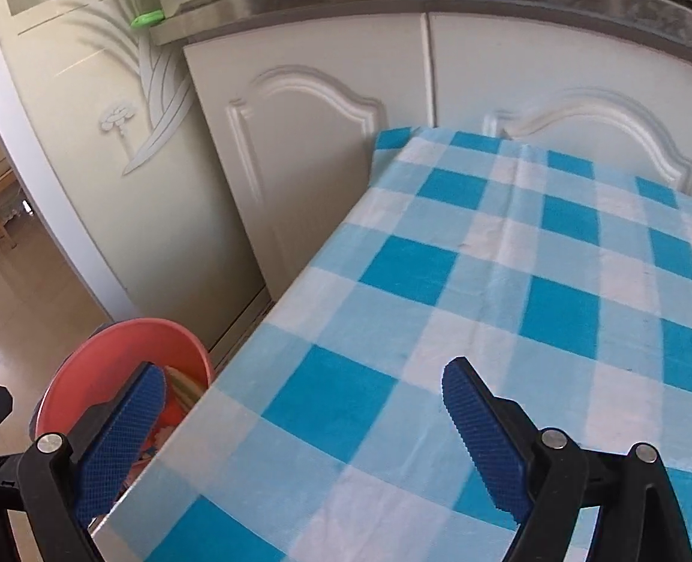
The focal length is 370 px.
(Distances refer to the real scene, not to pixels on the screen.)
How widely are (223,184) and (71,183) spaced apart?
0.356 meters

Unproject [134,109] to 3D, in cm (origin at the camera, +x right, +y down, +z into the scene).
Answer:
(-36.8, -30.3, 52.3)

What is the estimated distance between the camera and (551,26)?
0.264 meters

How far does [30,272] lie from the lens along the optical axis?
140.8cm

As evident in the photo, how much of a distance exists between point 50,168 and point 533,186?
62.3cm

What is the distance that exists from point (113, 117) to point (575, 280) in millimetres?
675

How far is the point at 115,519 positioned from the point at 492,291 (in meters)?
0.275

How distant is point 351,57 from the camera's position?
0.396 m

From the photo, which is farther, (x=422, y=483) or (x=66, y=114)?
(x=66, y=114)

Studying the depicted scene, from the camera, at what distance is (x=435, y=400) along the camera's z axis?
0.625 feet

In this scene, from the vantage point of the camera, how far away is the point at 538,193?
30.7 centimetres

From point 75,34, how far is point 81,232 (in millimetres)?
337

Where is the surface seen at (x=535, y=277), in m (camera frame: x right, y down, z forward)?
(0.136, -0.001, 0.240)

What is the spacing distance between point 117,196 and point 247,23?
0.373 metres

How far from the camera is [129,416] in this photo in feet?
0.271

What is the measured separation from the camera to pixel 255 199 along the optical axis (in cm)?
67.5

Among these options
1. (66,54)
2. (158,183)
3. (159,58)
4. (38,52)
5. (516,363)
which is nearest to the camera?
(516,363)

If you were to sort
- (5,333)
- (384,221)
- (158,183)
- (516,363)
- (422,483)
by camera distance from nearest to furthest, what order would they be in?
1. (422,483)
2. (516,363)
3. (384,221)
4. (158,183)
5. (5,333)

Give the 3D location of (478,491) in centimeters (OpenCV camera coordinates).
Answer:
(6.7, 10.3, 15.2)

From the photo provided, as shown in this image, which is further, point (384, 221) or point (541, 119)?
point (541, 119)

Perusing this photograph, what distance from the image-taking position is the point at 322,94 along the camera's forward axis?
1.488ft

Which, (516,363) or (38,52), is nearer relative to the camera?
(516,363)

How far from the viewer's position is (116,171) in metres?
0.535
